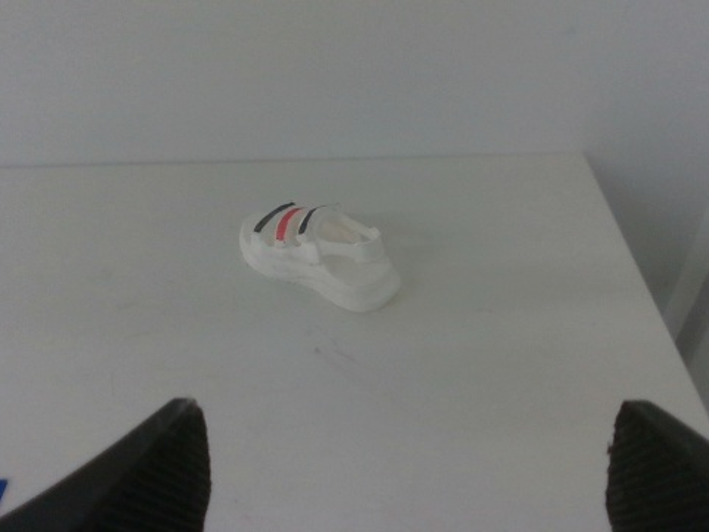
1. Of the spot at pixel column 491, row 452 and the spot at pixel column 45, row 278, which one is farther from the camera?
spot at pixel column 45, row 278
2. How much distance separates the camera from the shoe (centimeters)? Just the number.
45
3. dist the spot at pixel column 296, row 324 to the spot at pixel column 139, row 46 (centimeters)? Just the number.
27
